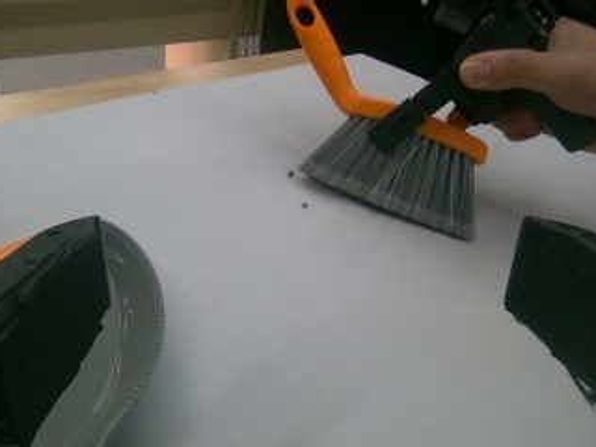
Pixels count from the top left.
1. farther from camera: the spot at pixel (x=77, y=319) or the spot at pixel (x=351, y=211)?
spot at pixel (x=351, y=211)
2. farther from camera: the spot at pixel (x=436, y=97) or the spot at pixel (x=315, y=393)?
spot at pixel (x=436, y=97)
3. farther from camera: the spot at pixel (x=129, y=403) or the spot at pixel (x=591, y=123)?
spot at pixel (x=591, y=123)
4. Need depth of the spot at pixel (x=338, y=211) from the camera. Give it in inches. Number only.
12.6
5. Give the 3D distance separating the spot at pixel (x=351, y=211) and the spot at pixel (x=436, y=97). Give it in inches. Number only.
4.0
